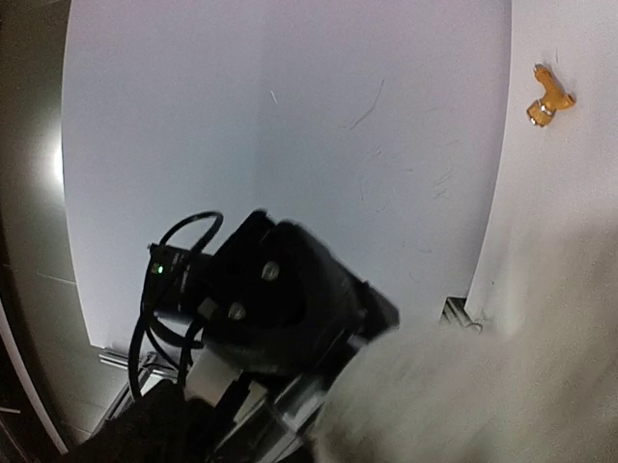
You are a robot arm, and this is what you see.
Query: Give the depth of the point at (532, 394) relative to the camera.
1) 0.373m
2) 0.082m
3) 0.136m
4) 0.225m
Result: 1) 0.373m
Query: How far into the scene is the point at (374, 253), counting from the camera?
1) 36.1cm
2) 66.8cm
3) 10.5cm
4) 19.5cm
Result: 2) 66.8cm
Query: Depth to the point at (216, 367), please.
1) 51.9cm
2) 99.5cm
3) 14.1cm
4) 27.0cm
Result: 3) 14.1cm
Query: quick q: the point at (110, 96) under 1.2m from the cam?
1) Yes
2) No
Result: 1) Yes
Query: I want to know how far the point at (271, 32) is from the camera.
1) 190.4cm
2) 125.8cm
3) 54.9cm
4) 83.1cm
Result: 3) 54.9cm
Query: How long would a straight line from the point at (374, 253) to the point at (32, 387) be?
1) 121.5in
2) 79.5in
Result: 2) 79.5in
